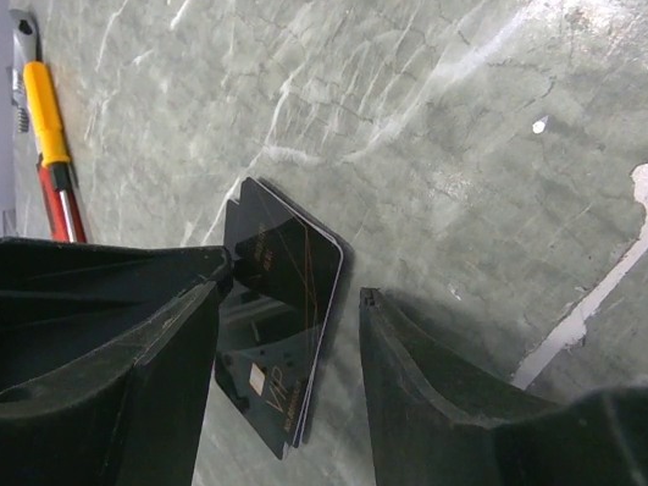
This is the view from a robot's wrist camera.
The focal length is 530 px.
tool tip to the black card @ (x=288, y=257) along axis: 2.7cm
